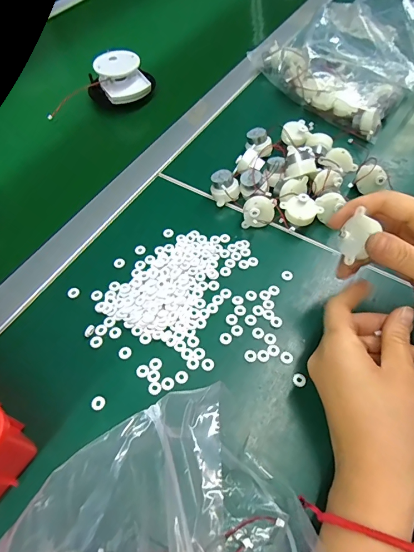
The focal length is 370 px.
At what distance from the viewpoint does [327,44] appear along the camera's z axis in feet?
1.54

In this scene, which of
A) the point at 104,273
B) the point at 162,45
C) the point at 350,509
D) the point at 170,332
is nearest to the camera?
the point at 350,509

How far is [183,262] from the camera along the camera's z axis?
0.37 meters

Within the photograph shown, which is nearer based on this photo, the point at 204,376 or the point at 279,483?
the point at 279,483

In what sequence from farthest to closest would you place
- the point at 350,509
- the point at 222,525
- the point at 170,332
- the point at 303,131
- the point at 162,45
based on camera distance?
the point at 162,45 → the point at 303,131 → the point at 170,332 → the point at 222,525 → the point at 350,509

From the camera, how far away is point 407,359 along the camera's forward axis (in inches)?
9.87

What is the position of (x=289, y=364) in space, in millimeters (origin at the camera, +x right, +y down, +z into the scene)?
(72, 76, 317)

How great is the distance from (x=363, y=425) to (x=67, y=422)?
22.1 cm

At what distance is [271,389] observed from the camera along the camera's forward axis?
0.31 metres

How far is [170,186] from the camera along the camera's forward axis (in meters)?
0.44

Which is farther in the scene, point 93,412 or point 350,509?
point 93,412

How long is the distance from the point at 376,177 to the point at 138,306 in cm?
29.4

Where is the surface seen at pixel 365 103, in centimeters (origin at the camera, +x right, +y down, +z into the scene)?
(20.5, -22.2, 47.2)

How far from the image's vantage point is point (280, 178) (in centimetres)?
41.3

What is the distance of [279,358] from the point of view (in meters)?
0.32

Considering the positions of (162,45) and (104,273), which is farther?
(162,45)

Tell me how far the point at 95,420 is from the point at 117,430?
11.8 cm

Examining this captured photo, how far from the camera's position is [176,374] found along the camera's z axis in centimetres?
31.2

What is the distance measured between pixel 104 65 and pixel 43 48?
0.53 metres

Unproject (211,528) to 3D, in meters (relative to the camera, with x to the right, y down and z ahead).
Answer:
(0.003, 0.173, 0.251)

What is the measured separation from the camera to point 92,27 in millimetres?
1381

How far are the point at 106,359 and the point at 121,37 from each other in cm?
151.4

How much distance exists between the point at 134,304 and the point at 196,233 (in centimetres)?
10.4
